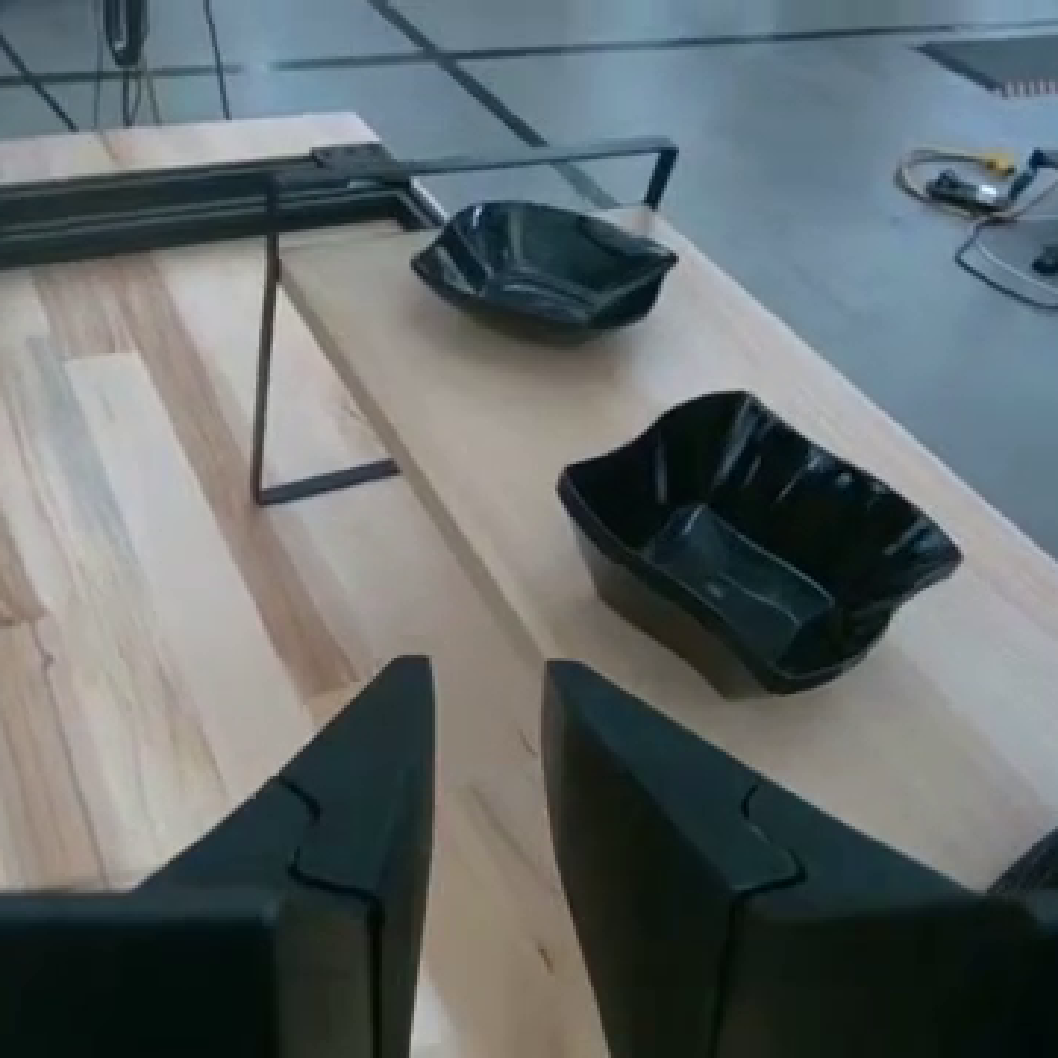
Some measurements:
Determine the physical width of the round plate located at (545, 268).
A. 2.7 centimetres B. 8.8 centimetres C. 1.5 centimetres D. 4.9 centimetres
B. 8.8 centimetres
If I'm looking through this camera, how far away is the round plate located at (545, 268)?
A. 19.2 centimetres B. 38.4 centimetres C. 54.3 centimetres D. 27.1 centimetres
B. 38.4 centimetres
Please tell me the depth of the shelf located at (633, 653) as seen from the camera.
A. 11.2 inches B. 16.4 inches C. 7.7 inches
A. 11.2 inches
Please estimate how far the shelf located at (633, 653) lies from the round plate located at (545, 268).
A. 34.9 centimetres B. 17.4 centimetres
B. 17.4 centimetres
